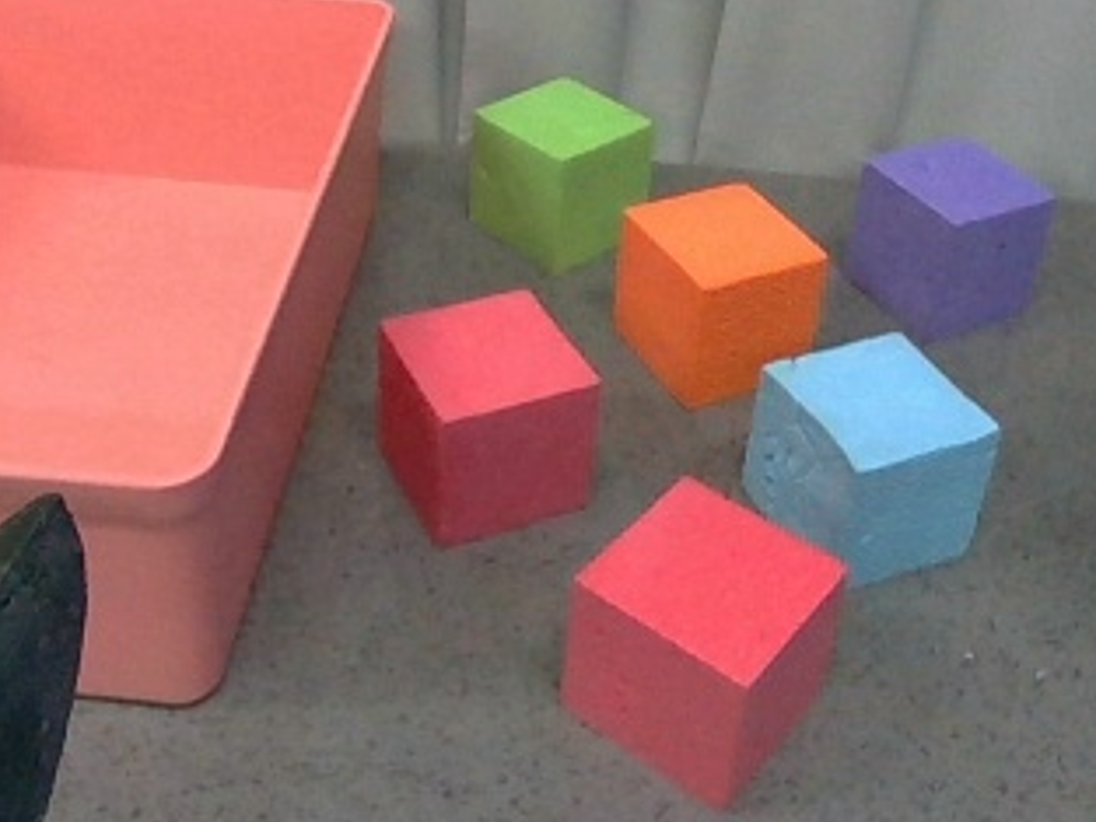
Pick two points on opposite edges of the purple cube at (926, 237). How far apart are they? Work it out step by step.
Real size ≈ 8.1 cm
Edges: (855, 219), (1038, 265)
Size in the image = √((1038 - 855)² + (265 - 219)²) = 189 px
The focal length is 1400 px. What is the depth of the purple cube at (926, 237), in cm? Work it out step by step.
Depth = focal length · real size / size in the image = 1400 · 8.1 / 189 = 60.0 cm
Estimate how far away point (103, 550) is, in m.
0.37
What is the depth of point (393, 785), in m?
0.40
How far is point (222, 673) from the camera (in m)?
0.43
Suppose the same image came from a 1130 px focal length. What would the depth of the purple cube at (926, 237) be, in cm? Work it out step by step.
Depth = focal length · real size / size in the image = 1130 · 8.1 / 189 = 48.4 cm
